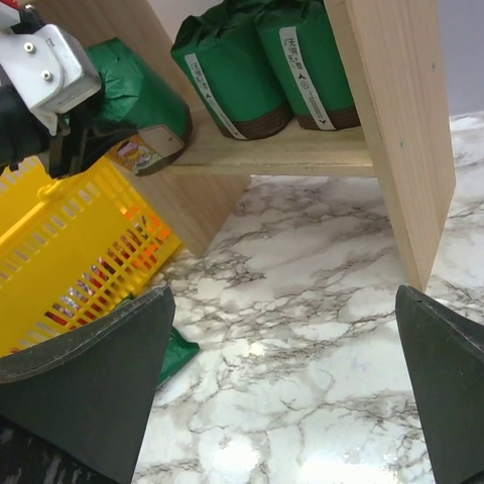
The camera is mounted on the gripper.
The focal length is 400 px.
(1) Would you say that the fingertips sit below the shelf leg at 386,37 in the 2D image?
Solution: Yes.
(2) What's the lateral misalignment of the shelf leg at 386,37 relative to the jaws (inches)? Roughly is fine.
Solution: 3in right.
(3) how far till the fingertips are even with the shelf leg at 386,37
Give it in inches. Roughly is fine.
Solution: About 9in.
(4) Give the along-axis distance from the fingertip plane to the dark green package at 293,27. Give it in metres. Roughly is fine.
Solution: About 0.27m.
